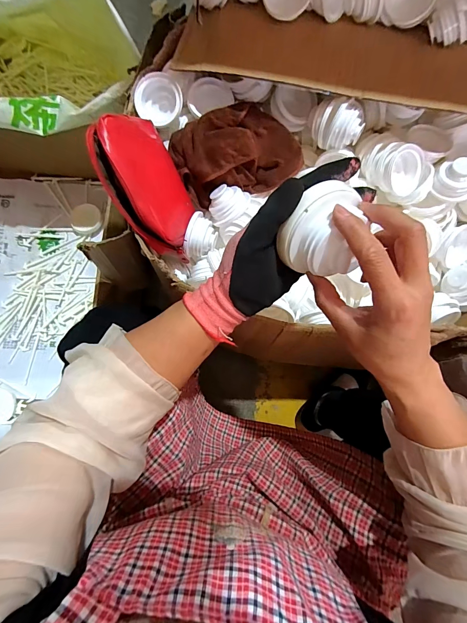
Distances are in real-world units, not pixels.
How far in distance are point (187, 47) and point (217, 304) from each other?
437 mm

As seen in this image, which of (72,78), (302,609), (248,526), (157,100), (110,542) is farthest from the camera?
(72,78)

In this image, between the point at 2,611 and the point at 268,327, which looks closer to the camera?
the point at 2,611

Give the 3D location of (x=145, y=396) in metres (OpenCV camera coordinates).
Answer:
(-0.084, 0.081, 0.297)

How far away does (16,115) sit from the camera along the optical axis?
562 mm

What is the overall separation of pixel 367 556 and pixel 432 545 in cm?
9.6

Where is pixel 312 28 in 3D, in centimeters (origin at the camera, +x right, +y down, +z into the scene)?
(12.4, -44.6, 48.9)

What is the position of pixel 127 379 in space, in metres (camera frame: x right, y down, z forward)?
(-0.098, 0.063, 0.287)

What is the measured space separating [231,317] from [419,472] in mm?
229

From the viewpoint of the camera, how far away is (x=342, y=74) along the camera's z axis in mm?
460

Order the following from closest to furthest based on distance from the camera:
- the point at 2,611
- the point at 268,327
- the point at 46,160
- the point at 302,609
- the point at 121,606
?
the point at 2,611, the point at 121,606, the point at 302,609, the point at 268,327, the point at 46,160

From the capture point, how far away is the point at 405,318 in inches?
8.60

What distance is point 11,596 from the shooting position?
0.172 m

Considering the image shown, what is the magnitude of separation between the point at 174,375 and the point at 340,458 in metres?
0.279

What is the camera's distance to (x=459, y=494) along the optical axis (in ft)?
0.908

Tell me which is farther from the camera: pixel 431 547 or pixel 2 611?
pixel 431 547

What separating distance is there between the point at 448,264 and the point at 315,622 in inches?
22.50

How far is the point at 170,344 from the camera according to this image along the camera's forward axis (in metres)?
0.288

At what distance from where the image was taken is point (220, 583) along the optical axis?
0.210 metres

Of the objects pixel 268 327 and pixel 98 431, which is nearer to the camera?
pixel 98 431

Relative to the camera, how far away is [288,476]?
1.525 feet

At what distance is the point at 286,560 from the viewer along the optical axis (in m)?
0.249

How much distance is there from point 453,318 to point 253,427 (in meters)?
0.393
